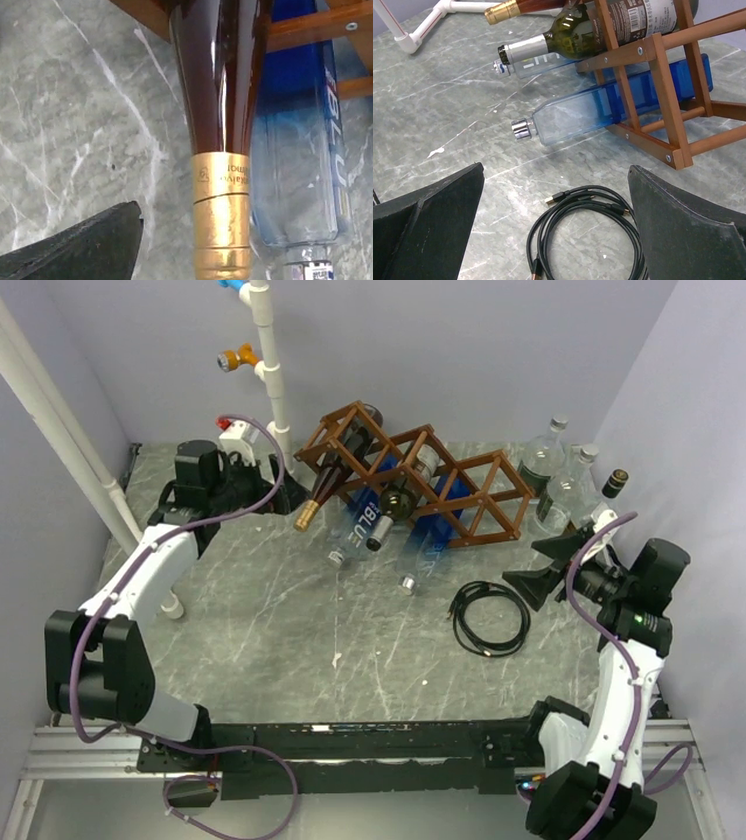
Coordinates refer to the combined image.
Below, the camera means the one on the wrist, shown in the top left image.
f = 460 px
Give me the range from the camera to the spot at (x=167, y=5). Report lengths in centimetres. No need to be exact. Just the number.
25
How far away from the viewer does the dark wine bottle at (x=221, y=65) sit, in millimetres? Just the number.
236
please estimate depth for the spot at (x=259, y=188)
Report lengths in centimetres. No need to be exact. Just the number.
30
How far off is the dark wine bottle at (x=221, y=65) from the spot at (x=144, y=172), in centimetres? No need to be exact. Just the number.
15
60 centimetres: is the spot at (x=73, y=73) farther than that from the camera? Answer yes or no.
No.
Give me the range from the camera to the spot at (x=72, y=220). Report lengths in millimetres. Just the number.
344
